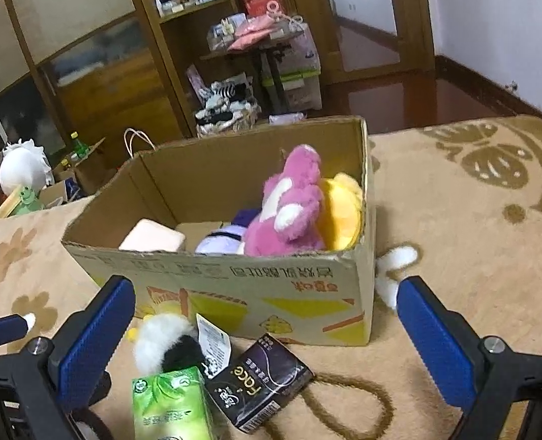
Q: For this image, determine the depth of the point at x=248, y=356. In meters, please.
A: 0.208 m
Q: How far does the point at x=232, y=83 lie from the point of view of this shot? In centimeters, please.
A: 135.2 cm
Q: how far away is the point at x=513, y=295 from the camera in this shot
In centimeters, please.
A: 18.8 cm
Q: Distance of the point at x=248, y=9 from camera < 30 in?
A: No
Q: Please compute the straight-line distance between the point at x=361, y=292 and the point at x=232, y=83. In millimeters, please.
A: 1383 mm
